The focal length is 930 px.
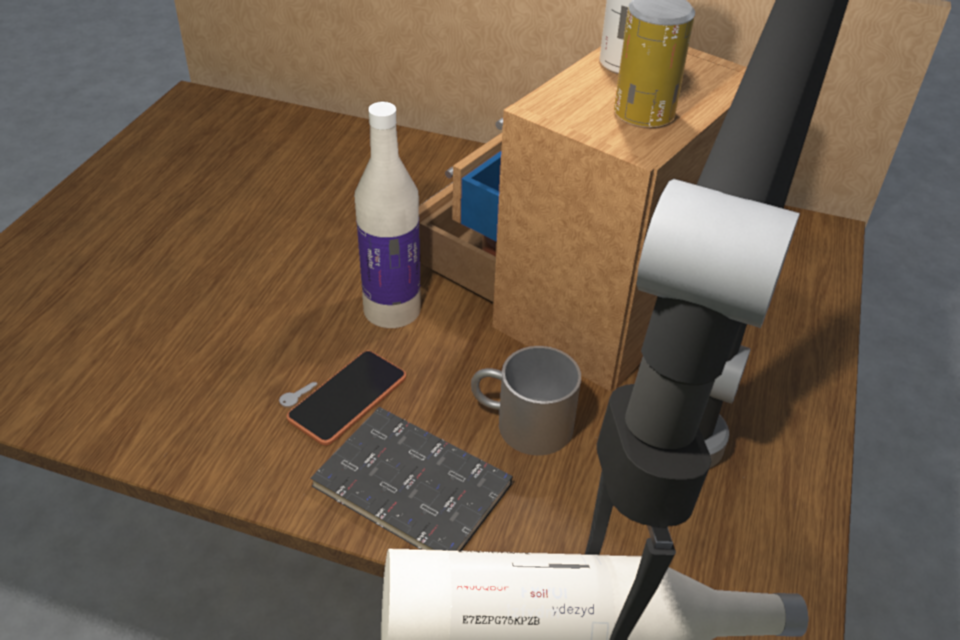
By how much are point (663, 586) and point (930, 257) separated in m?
2.175

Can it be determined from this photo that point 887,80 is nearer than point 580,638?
No

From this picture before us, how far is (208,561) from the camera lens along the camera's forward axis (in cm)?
175.0

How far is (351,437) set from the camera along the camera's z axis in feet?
3.464

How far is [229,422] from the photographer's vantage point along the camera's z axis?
108.7cm

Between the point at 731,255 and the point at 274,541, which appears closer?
the point at 731,255

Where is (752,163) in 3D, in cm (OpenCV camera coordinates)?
(14.8, -8.5, 50.2)

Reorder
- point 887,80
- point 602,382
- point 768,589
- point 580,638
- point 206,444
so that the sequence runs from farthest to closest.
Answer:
point 887,80 → point 602,382 → point 206,444 → point 768,589 → point 580,638

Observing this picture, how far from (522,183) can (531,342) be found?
0.764ft

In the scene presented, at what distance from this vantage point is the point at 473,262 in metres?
1.212

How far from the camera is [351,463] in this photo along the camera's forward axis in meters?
1.029

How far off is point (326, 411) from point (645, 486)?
2.052 ft

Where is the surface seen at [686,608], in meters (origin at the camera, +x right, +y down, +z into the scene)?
(0.142, 0.198, 0.636)

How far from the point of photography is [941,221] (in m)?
2.608

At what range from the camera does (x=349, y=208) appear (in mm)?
1399

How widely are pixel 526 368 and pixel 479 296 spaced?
8.08 inches

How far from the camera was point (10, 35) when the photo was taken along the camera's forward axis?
10.707 feet
